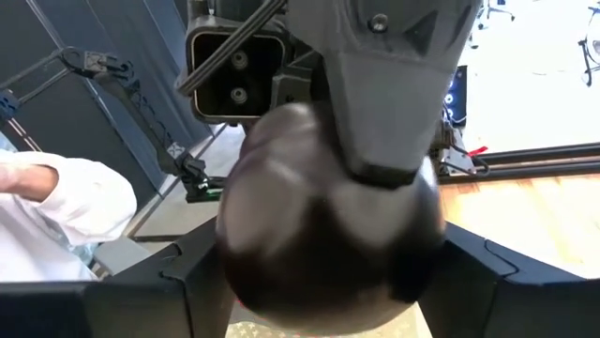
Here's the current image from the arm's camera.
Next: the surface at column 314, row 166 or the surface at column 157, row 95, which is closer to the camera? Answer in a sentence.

The surface at column 314, row 166 is closer to the camera.

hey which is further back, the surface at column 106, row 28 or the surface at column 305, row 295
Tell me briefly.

The surface at column 106, row 28, I'd say.

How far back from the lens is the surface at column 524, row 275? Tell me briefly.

0.06 m, roughly.

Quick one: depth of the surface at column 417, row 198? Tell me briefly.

Around 0.07 m.

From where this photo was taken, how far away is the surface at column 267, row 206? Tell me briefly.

Approximately 0.07 m.

